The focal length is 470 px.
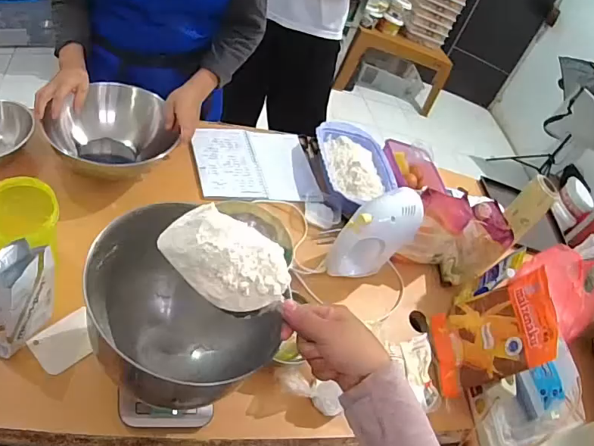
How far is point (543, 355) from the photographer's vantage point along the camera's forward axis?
0.724 metres

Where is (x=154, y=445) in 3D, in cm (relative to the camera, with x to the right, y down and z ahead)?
(-19.0, 31.2, 57.7)

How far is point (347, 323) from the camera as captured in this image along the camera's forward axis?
45.1cm

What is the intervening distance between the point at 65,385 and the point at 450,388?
0.682 meters

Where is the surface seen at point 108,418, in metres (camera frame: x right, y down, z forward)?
(-0.254, 0.269, 0.562)

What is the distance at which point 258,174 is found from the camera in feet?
3.254

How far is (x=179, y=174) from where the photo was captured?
0.918m

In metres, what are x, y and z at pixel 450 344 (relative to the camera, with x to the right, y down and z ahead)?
(0.307, 0.212, 0.850)

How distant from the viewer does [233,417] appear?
0.647 metres

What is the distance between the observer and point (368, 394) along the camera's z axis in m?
0.413

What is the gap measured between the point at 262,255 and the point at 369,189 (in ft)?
2.010

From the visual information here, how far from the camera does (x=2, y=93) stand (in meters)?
1.941

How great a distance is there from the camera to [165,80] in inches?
35.85

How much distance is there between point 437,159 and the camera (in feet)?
9.795
